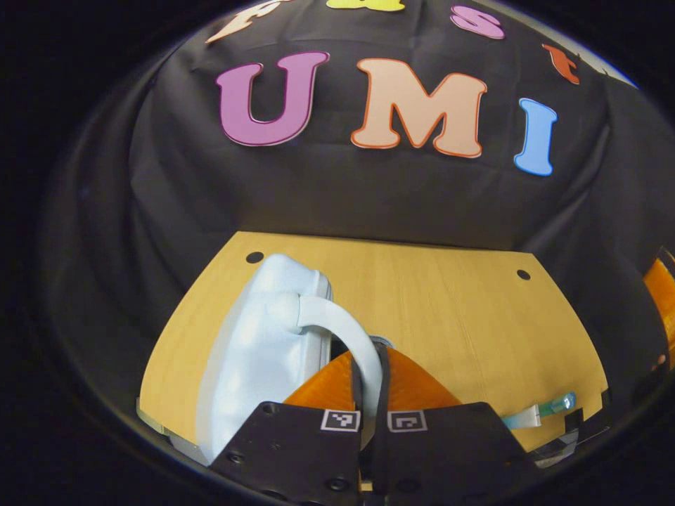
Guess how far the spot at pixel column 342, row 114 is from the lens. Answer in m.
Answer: 0.417 m
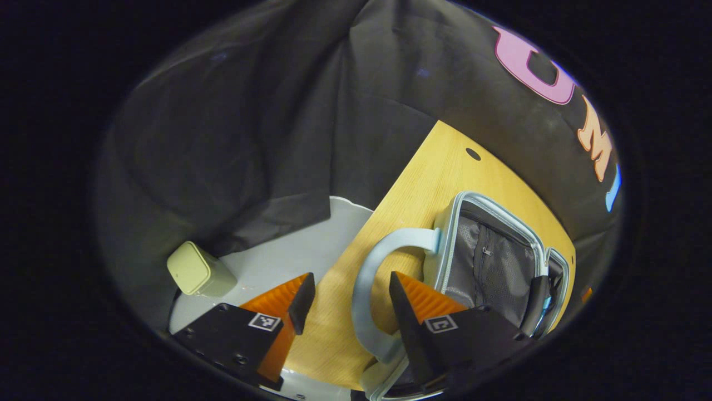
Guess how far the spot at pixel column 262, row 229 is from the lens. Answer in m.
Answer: 0.641 m
